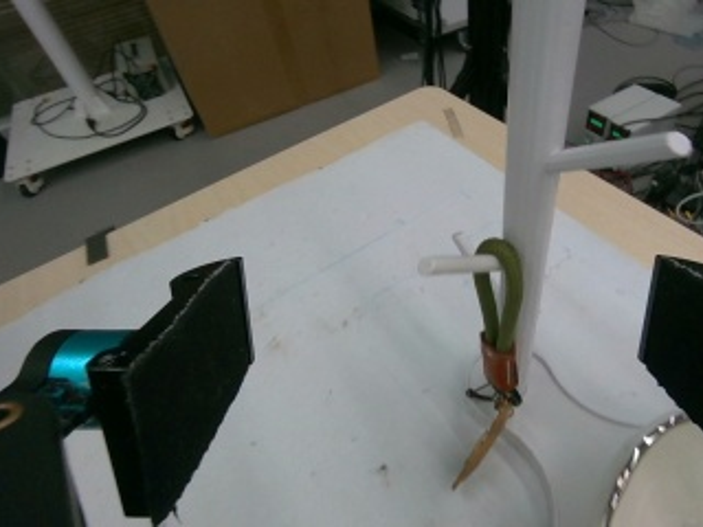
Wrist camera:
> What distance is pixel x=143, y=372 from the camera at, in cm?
6.6 cm
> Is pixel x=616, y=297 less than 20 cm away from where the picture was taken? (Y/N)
N
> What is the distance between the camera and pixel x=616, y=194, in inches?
16.3 in
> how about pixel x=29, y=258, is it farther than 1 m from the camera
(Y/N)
Y
